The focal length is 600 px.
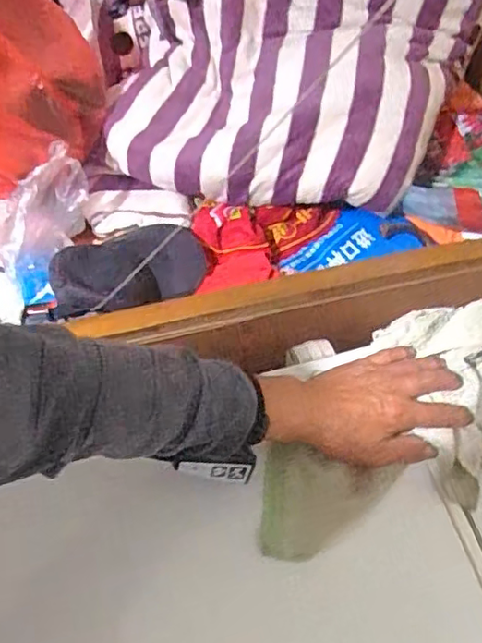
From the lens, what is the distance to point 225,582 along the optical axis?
0.76 meters

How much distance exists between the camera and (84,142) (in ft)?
3.29

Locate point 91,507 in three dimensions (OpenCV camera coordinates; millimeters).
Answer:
(-183, 227, 750)

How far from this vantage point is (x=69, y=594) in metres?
0.75

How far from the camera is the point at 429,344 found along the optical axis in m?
0.59

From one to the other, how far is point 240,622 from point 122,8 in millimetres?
1102

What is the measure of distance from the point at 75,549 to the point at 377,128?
29.10 inches

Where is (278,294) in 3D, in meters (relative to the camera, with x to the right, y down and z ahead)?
(0.046, -0.034, 0.739)

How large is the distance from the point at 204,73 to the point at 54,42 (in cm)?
25.1

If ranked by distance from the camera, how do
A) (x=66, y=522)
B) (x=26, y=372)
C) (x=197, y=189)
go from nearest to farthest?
(x=26, y=372) → (x=66, y=522) → (x=197, y=189)

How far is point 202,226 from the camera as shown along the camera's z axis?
101.3cm

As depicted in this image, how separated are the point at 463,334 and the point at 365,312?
21.8cm

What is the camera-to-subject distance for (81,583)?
75.3 centimetres

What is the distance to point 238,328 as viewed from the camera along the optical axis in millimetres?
765

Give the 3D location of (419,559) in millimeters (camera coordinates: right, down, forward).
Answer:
(206, 273, 711)

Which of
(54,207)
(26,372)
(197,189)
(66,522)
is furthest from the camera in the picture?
(197,189)

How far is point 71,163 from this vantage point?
876mm

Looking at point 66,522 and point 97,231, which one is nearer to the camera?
point 66,522

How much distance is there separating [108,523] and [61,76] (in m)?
0.69

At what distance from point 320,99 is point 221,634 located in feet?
2.54

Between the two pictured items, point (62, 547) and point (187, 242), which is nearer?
point (62, 547)

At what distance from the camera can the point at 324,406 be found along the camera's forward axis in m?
0.51

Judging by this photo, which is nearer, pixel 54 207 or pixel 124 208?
pixel 54 207
